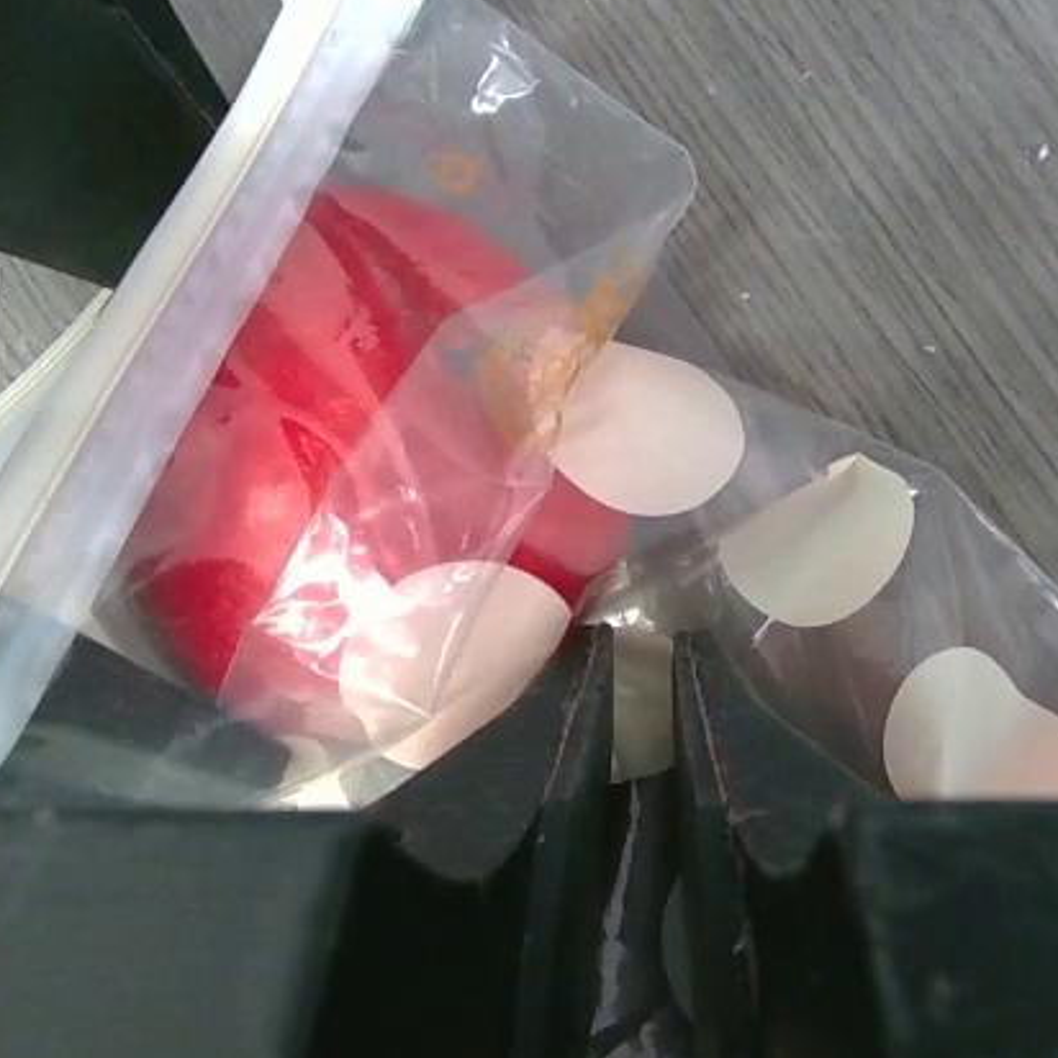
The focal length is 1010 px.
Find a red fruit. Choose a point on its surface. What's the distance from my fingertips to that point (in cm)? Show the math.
Where the fingertips would meet: pixel (639, 646), depth: about 14.9 cm
Red fruit: pixel (340, 455), depth: about 14.4 cm
Ahead = object depth - fingertip depth = 14.4 - 14.9 = -0.5 cm
Right of the fingertips: about -4.3 cm
Down from the fingertips: about -2.8 cm
Straight-line distance = sqrt(ahead^2 + right^2 + down^2) = sqrt((-0.5)^2 + (-4.3)^2 + (-2.8)^2) = 5.2 cm
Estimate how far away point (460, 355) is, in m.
0.15
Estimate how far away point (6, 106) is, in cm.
14.3
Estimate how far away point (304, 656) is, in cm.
13.9
